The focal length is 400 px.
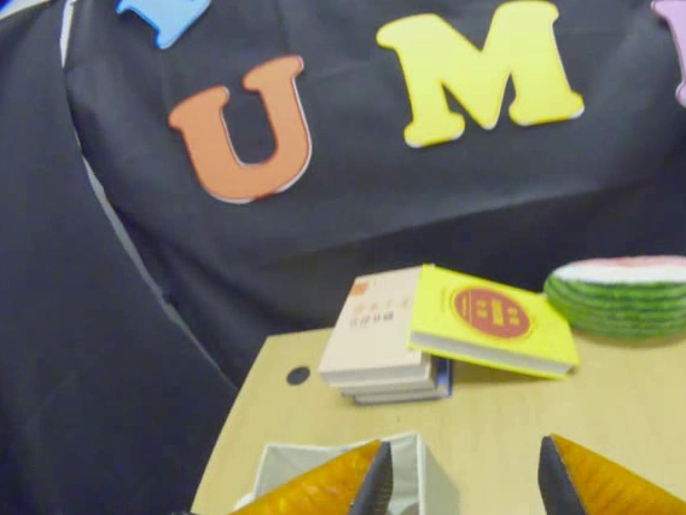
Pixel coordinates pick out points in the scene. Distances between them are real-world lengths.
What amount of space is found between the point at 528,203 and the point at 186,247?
2.459 ft

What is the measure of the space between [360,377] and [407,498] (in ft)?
0.703

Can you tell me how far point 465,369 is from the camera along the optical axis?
0.607 m

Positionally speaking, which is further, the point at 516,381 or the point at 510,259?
the point at 510,259

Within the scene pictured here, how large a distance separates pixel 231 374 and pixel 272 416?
48.6 cm

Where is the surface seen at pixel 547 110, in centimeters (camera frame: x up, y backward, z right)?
(31.0, -58.8, 33.4)

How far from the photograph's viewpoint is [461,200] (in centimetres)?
70.1

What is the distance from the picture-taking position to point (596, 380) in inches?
18.08

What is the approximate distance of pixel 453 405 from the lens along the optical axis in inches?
21.47

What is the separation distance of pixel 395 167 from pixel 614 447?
24.71 inches

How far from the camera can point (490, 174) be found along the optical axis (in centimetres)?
66.9

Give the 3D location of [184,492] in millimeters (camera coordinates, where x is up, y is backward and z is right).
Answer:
(-722, -891, -532)

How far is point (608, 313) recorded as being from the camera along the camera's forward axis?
476 mm

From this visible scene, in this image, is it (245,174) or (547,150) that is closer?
(547,150)

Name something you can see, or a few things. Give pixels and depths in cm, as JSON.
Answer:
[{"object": "watermelon-slice plush", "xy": [633, 294], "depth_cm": 43.5}, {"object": "yellow book", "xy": [494, 319], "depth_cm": 52.7}]

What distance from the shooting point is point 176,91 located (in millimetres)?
729

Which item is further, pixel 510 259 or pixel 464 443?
pixel 510 259

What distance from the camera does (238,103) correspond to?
71.8cm
